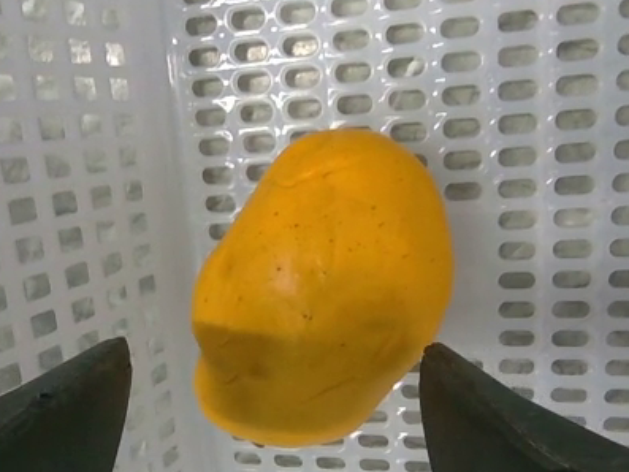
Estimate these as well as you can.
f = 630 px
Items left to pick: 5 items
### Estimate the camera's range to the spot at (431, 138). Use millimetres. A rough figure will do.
191 millimeters

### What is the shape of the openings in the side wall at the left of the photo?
The openings in the side wall are roughly square.

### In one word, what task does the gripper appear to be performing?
Picking

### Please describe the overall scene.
A smooth, yellow-orange, fruit-like object with small dark specks rests inside a white plastic basket with many openings. Two dark gripper fingers reach in from the lower corners of the view.

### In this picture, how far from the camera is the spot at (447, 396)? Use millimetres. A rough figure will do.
123 millimeters

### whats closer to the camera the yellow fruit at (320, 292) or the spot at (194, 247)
The yellow fruit at (320, 292)

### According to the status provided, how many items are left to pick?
5 items

